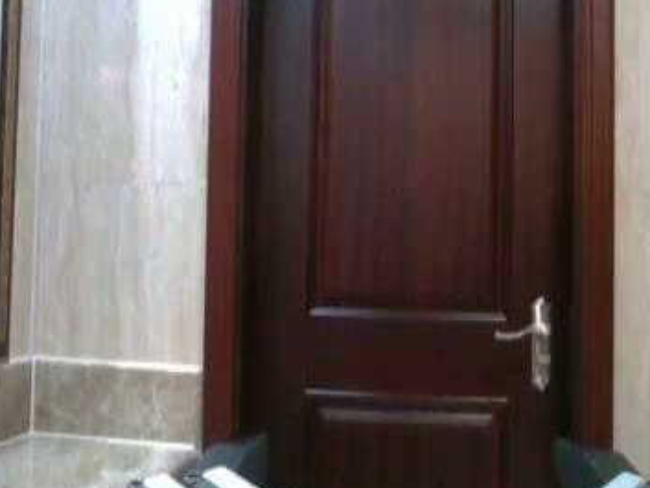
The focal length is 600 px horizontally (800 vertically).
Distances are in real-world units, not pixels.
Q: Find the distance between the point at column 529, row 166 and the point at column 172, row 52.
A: Roughly 0.81 m.
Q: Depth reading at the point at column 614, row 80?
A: Roughly 1.17 m.
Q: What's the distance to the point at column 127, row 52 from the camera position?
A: Roughly 1.36 m.
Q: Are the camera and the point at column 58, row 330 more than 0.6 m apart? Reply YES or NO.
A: YES.
